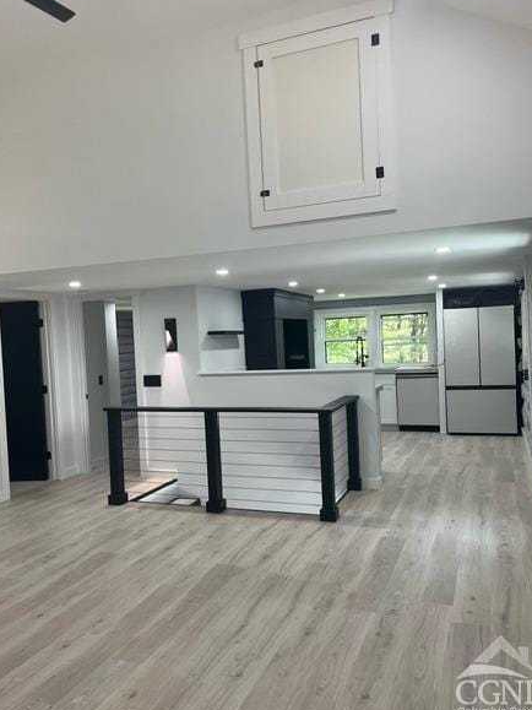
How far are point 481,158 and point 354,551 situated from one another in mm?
2759

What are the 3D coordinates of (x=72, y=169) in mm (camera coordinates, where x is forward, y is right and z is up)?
(4495, -1562, 1498)

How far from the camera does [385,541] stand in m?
4.17

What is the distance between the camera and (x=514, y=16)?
123 inches

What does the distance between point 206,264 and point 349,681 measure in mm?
3297

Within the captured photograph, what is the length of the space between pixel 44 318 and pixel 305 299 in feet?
13.3

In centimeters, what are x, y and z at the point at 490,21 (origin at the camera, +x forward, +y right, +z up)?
(328, 133, 197)

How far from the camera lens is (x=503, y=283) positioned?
26.5ft

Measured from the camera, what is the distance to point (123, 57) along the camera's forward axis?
4.27 m

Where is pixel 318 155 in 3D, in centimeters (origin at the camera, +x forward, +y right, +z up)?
(376, 35, 135)

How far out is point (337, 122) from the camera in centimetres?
368

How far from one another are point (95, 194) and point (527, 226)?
3199mm

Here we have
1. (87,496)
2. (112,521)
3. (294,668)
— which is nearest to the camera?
(294,668)

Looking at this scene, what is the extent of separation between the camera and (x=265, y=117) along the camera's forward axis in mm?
3852

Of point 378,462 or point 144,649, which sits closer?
point 144,649

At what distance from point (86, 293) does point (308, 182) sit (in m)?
4.14

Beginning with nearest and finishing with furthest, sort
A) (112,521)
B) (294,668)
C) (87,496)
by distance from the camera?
1. (294,668)
2. (112,521)
3. (87,496)

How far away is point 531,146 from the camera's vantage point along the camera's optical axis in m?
3.25

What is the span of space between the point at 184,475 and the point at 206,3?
4776 mm

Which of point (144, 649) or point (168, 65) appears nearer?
point (144, 649)

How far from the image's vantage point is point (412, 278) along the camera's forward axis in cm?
701

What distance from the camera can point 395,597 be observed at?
10.8ft

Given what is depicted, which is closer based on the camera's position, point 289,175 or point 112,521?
point 289,175
